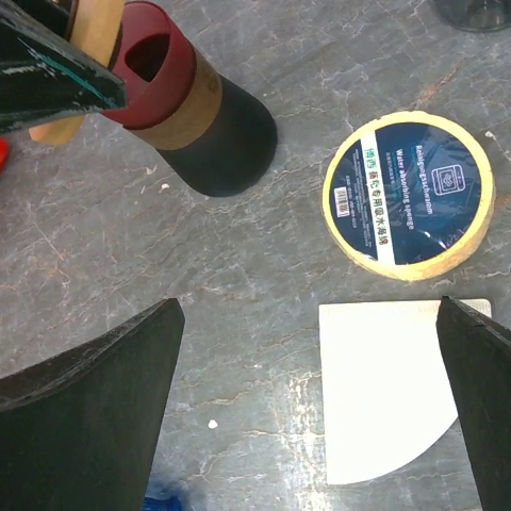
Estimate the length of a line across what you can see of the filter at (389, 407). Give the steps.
True size ≈ 10.8 cm
Edges: (384, 302), (393, 471)
Apparent size = sqrt((393 - 384)^2 + (471 - 302)^2) = 169 px
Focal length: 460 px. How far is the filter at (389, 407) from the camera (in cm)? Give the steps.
Distance = focal length * true size / apparent size = 460 * 10.8 / 169 = 29.4 cm
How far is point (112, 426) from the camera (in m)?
0.099
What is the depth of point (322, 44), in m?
0.380
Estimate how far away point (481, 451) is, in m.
0.113
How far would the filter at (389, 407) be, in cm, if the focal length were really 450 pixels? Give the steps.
Distance = focal length * true size / apparent size = 450 * 10.8 / 169 = 28.8 cm
